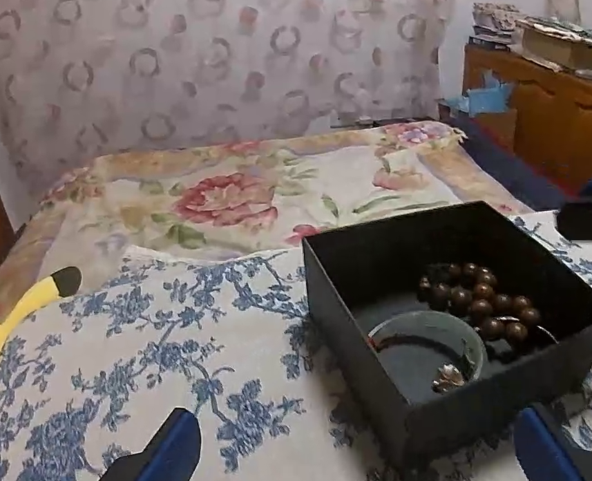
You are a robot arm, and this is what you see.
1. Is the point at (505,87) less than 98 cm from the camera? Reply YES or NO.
NO.
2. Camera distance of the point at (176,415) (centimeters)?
~10.5 cm.
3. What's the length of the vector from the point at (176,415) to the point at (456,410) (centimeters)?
~10.9 cm.
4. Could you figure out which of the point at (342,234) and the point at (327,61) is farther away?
The point at (327,61).
